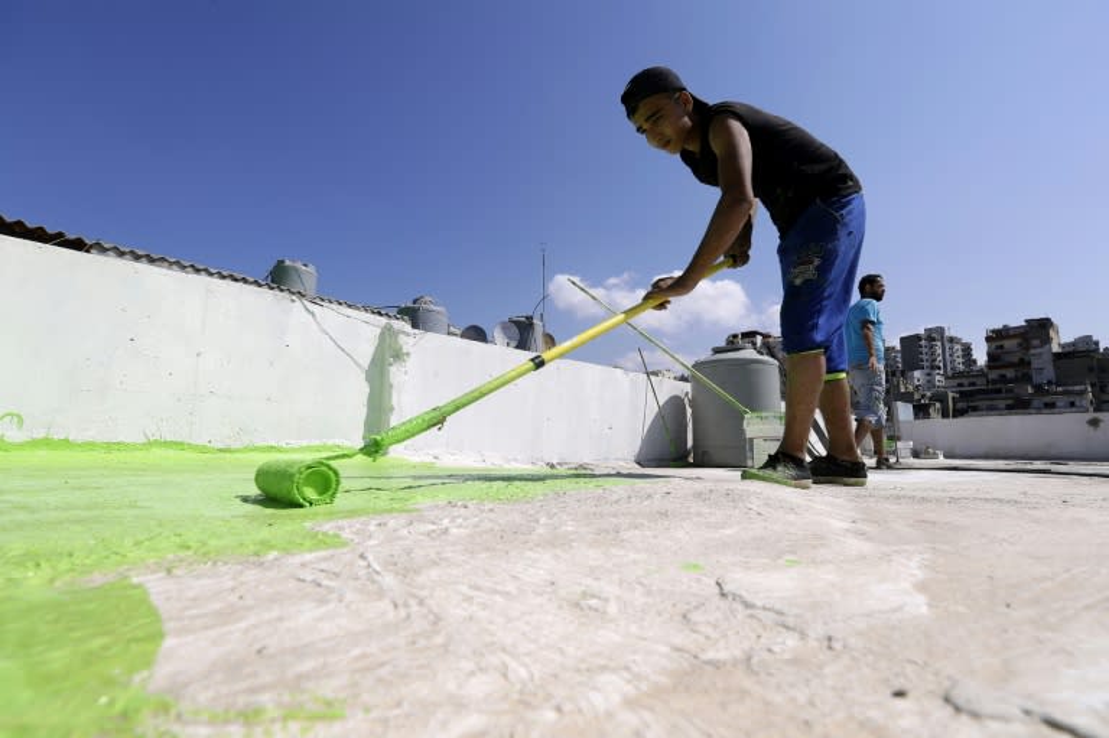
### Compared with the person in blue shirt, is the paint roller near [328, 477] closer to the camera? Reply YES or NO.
YES

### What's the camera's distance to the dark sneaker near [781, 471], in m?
2.54

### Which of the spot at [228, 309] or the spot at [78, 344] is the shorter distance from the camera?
spot at [78, 344]

